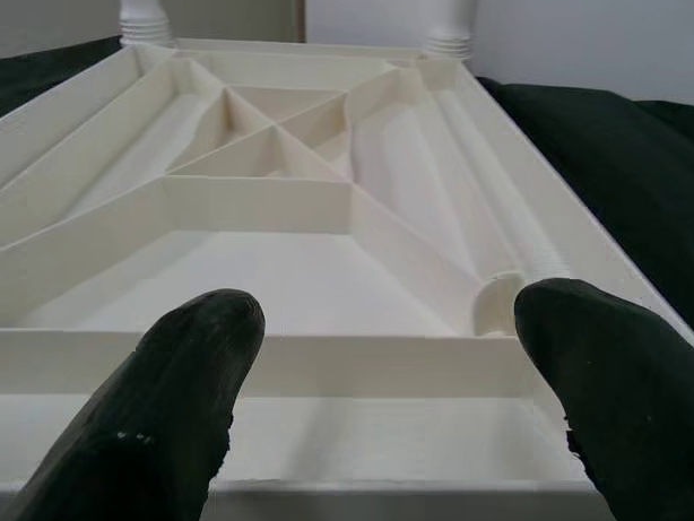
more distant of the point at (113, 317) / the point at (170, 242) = the point at (170, 242)
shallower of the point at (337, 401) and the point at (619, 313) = the point at (619, 313)
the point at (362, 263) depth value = 21 centimetres
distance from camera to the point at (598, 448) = 7 centimetres
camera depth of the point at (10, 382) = 15 centimetres
